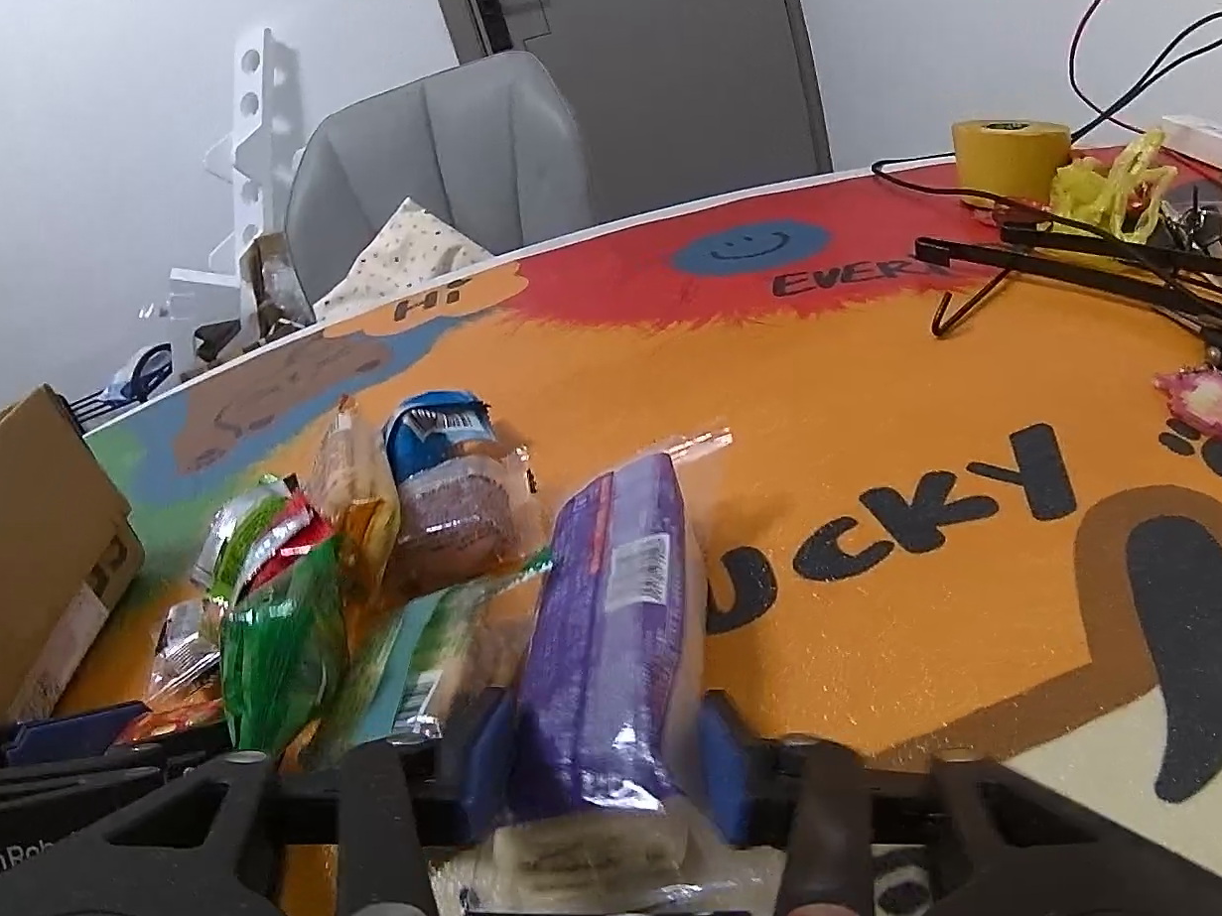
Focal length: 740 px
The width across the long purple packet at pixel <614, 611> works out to 35 mm.
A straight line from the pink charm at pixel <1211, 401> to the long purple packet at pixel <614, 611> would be 238 mm long.
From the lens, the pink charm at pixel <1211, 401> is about 204 mm away.
